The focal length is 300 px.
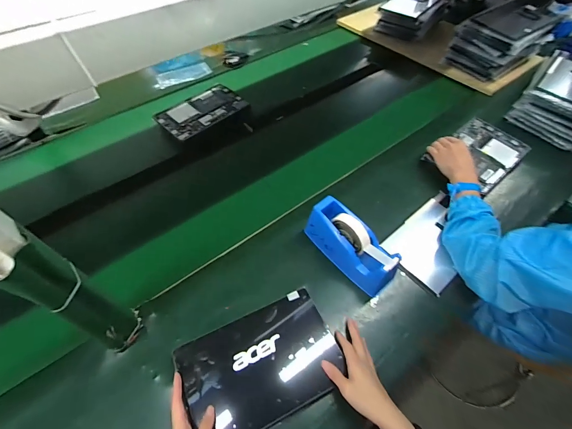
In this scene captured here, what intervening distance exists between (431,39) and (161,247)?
1.230m

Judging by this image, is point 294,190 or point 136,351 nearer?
point 136,351

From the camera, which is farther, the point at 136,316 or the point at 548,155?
the point at 548,155

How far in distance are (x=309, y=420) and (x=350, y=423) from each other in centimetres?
6.5

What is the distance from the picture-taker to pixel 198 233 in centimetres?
65.5

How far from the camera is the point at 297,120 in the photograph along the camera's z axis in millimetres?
1243

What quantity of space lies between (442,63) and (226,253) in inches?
41.94

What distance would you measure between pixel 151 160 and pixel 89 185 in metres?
0.201

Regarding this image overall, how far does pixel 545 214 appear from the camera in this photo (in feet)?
2.440

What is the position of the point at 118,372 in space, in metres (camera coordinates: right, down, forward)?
(-0.287, 0.271, 0.513)

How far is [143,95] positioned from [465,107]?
1.069 metres

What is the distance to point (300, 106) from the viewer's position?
102.6 centimetres

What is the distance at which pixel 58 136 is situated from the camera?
0.885 m

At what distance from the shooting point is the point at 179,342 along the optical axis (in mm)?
538

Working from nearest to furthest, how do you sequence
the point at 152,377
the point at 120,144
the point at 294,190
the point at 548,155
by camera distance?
the point at 152,377 < the point at 294,190 < the point at 120,144 < the point at 548,155

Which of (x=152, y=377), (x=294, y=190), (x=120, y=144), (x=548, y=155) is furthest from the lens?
(x=548, y=155)

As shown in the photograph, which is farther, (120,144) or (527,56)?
(527,56)

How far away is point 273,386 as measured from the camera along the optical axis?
481 millimetres

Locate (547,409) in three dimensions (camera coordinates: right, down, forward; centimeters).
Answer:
(87.6, 65.5, 100.1)

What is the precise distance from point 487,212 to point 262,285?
0.474 meters

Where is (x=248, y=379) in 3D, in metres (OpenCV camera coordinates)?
(-0.060, 0.266, 0.482)

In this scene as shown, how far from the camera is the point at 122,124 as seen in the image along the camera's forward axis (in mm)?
901

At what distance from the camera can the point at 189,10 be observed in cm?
30.4
